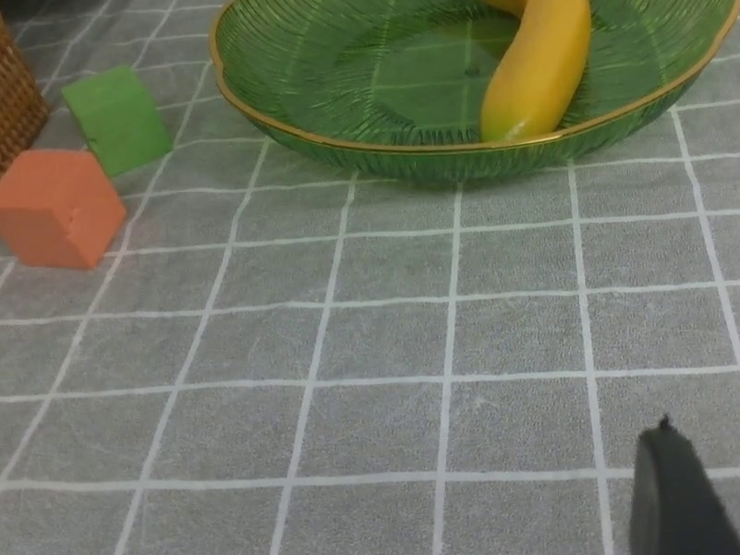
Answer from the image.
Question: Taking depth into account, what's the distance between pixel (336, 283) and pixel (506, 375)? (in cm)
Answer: Around 8.5 cm

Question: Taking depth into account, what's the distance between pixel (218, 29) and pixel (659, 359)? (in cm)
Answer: Around 26.6 cm

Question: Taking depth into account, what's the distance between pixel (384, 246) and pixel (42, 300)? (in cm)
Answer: Around 14.4 cm

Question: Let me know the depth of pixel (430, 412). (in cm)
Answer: Around 27.8 cm

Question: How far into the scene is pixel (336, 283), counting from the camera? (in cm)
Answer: Around 33.4 cm

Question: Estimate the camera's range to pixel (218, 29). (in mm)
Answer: Around 416 mm

